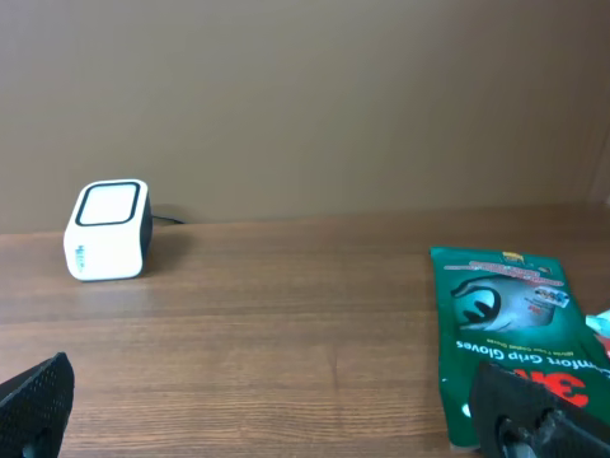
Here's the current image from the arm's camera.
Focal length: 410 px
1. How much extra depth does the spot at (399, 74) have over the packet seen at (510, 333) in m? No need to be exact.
0.19
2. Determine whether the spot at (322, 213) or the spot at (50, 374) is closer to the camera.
spot at (50, 374)
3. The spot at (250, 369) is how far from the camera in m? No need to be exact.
0.35
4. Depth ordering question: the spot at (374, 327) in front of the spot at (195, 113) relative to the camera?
Yes.
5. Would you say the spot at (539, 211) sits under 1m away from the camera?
Yes.
